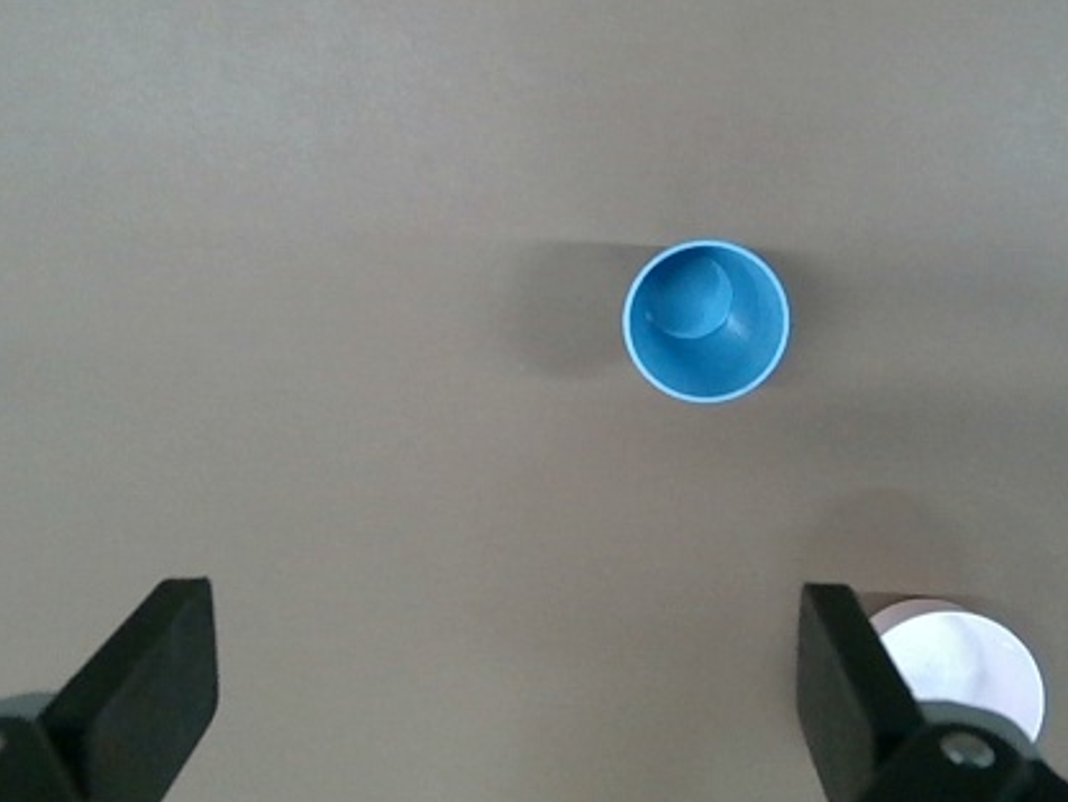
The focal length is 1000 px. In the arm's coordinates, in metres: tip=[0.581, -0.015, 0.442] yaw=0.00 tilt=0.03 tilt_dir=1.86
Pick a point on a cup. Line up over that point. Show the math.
Cup: at (705, 308)
Going straight down, the gripper lands at: (558, 323)
Error right in the picture ≈ 0.089 m
Error up in the picture ≈ 0.008 m
Picture right, in the arm's axes = (cos(yaw), sin(yaw)) = (cos(0.00), sin(0.00)) = (1.000, 0.000)
Picture up, in the arm's axes = (-sin(yaw), cos(yaw)) = (0.000, 1.000)
Move = error right × picture right + error up × picture up = 0.089 × (1.000, 0.000) + 0.008 × (0.000, 1.000) = (0.089, 0.008) m
Target = tip + move = (0.581, -0.015) + (0.089, 0.008) = (0.670, -0.007) m
Distance to move = √(0.089² + 0.008²) = 0.089 m
Lined up before the move (within 0.02 m)? 0.089 ≥ 0.02, so no
